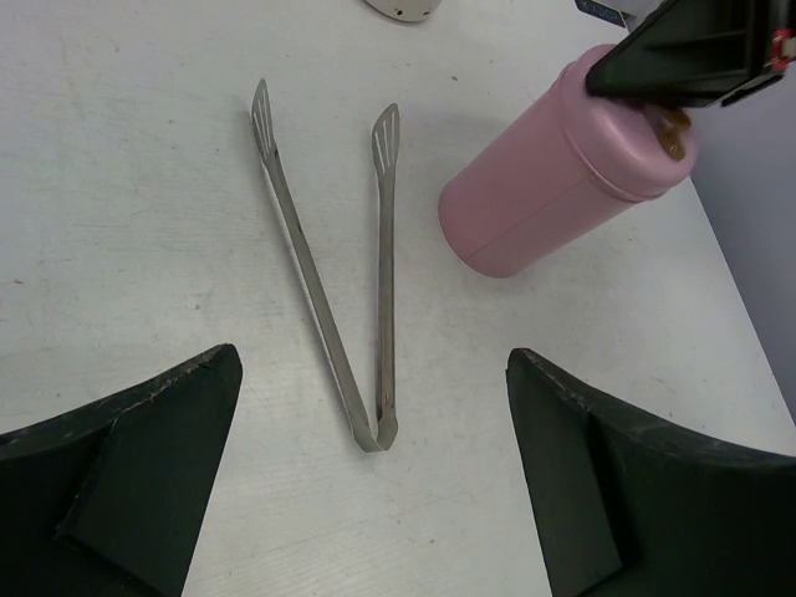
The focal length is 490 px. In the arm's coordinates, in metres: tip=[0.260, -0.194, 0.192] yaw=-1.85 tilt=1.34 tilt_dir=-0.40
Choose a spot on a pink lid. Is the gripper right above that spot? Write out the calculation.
Pink lid: pixel (612, 133)
Where the gripper would land: (236, 437)
Gap right in the image ≈ 0.158 m
Gap up in the image ≈ 0.167 m
Image right, in the arm's axes = (cos(yaw), sin(yaw)) = (cos(-1.85), sin(-1.85)) = (-0.276, -0.961)
Image up, in the arm's axes = (-sin(yaw), cos(yaw)) = (0.961, -0.276)
Move = gap right * image right + gap up * image up = 0.158 * (-0.276, -0.961) + 0.167 * (0.961, -0.276) = (0.117, -0.198) m
Target = tip + move = (0.260, -0.194) + (0.117, -0.198) = (0.377, -0.392) m
Distance to move = sqrt(0.117^2 + (-0.198)^2) = 0.230 m
Lined up (within 0.02 m)? 0.230 >= 0.02, so no
